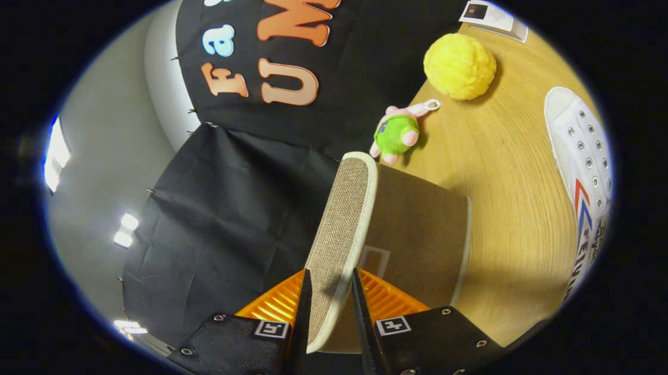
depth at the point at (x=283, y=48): 59.5 centimetres
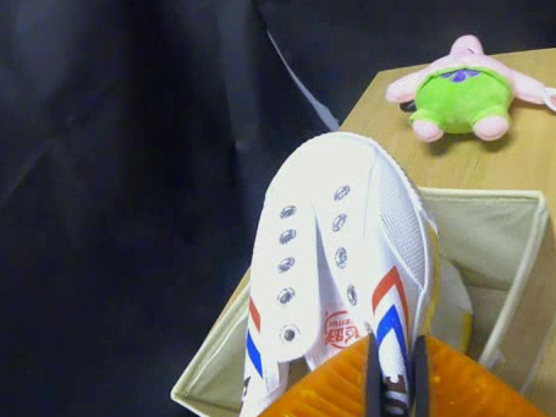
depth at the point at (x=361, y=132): 67.3 centimetres
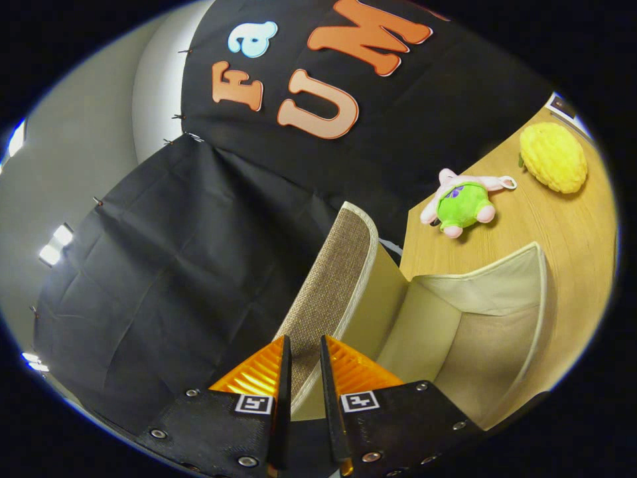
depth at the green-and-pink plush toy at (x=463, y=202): 37.3 centimetres
